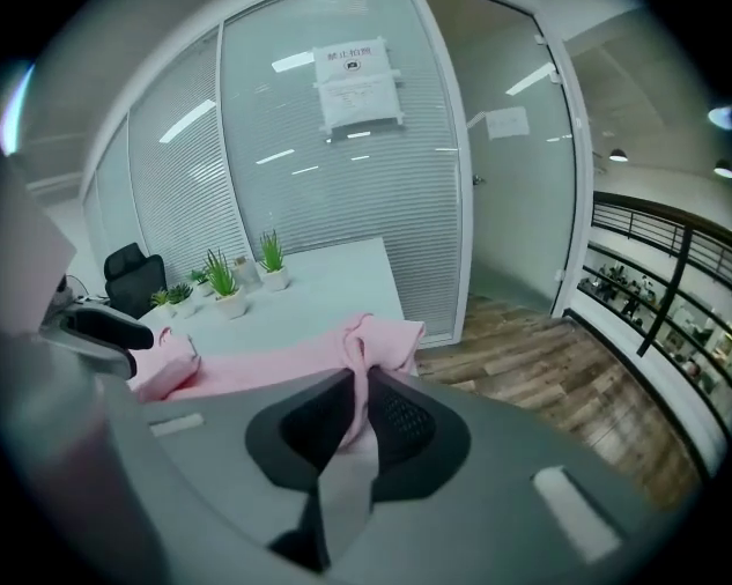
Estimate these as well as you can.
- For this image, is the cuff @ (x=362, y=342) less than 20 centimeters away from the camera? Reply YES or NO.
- YES
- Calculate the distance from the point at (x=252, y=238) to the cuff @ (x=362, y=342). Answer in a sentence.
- Taking depth into account, the point at (x=252, y=238) and the cuff @ (x=362, y=342) are 95.8 centimeters apart.
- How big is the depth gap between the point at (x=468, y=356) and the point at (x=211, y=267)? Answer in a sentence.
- The depth gap between the point at (x=211, y=267) and the farther point at (x=468, y=356) is 69.5 centimeters.
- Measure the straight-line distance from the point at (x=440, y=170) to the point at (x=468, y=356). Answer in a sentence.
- The segment joining the point at (x=440, y=170) and the point at (x=468, y=356) has a length of 104.1 centimeters.
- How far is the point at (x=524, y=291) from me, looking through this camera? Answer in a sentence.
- The picture puts the point at (x=524, y=291) at a depth of 114.7 centimeters.
